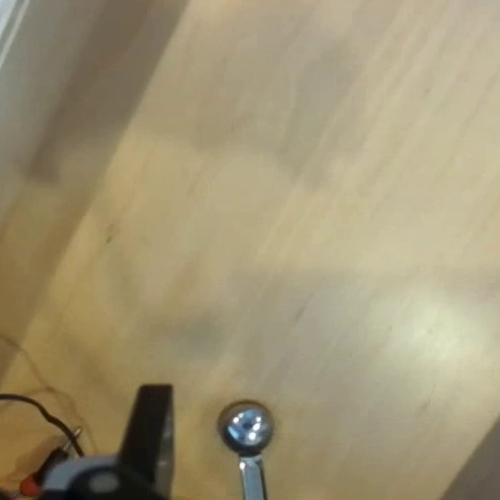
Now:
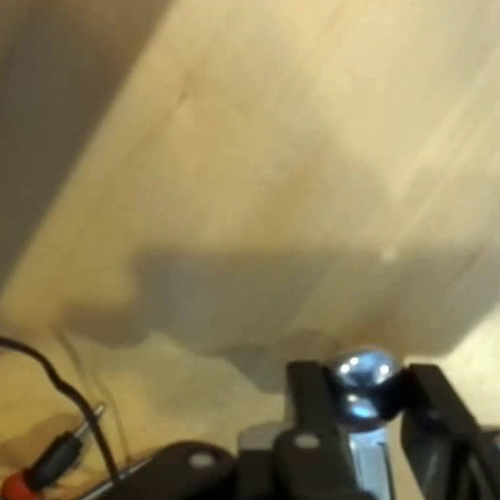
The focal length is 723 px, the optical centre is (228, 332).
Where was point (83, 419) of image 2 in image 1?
[67, 439]
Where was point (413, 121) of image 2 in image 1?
[249, 239]
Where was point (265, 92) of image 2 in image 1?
[158, 230]
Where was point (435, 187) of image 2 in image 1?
[269, 276]
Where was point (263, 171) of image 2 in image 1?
[163, 275]
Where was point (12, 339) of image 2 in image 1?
[16, 395]
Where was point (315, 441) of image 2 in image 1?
on the gripper
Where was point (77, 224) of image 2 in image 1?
[53, 317]
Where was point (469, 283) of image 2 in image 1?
[300, 330]
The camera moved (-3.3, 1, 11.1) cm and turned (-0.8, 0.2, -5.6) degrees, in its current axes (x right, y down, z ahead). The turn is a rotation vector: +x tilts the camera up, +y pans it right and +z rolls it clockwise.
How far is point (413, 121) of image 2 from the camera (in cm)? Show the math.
In image 1: (249, 239)
Lens distortion: small
Corrected for the turn = (249, 239) rotated by (0.8, -0.2, 5.6) degrees = (256, 231)
Parallax in x = 256 - 413 = -157 px
Pixels from centre = 256 - 228 = 28 px
Depth = (focal length * move right - pixels from centre * move ahead) / parallax = (723 * (-3.3) - 28 * 11.1) / (-157) = (-2385.9 - 310.8) / (-157) = -2696.7 / (-157) = 17.2 cm
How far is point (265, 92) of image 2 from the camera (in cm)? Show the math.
In image 1: (158, 230)
Lens distortion: small
Corrected for the turn = (158, 230) rotated by (0.8, -0.2, 5.6) degrees = (166, 213)
Parallax in y = 213 - 92 = 121 px
Pixels from centre = 213 - 332 = -119 px
Depth = (focal length * move down - pixels from centre * move ahead) / parallax = (723 * 1 - (-119) * 11.1) / 121 = (723 - (-1320.9)) / 121 = 2043.9 / 121 = 16.9 cm
